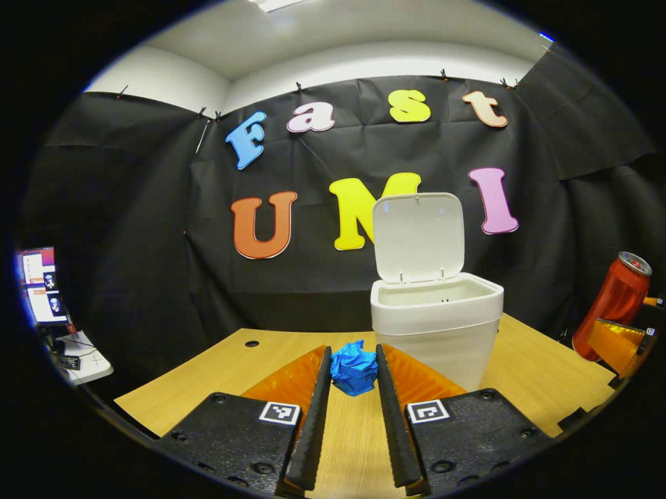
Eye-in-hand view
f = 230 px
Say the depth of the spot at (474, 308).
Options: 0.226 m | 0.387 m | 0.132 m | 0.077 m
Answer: 0.226 m
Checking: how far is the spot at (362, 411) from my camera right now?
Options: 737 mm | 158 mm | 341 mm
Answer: 341 mm
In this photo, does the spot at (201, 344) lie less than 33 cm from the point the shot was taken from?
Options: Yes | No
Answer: No
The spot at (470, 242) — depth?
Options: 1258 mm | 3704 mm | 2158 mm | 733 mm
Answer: 733 mm
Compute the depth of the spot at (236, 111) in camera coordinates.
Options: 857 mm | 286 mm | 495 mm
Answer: 857 mm
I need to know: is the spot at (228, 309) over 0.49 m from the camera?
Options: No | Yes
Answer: Yes
